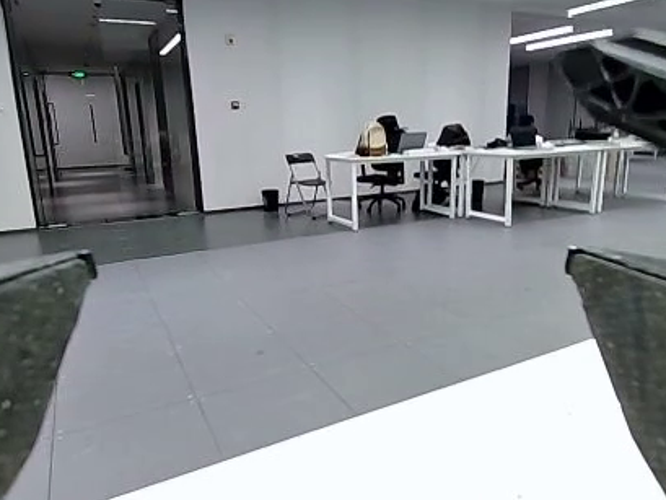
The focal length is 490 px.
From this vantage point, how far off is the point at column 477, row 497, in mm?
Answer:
The point at column 477, row 497 sits about 406 millimeters away.
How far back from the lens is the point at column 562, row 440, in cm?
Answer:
That's 47.7 centimeters.
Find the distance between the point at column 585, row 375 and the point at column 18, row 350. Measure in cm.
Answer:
Somewhere around 65.4 centimeters.
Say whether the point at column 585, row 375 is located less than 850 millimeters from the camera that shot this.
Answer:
Yes
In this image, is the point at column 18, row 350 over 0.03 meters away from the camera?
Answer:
Yes
